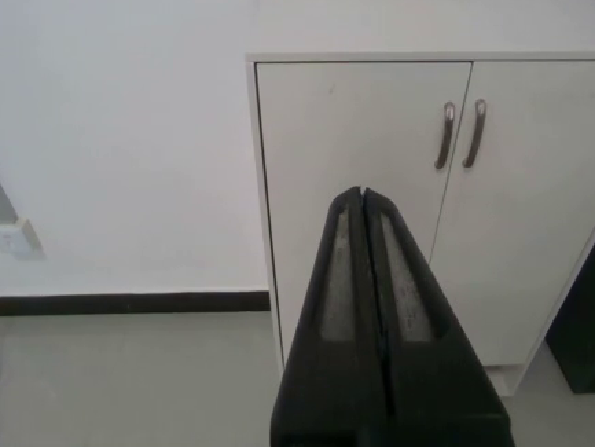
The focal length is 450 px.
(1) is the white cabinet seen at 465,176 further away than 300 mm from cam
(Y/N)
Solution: Y
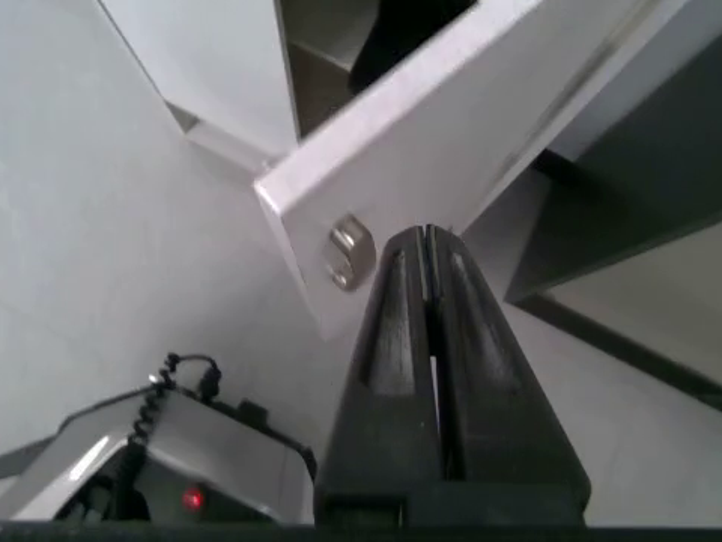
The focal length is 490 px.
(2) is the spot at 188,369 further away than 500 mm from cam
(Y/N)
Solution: Y
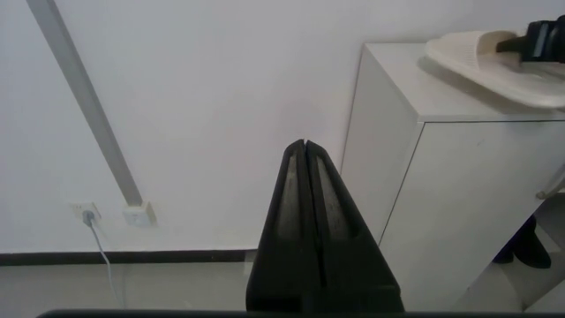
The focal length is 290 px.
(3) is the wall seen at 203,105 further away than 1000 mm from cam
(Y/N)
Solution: N
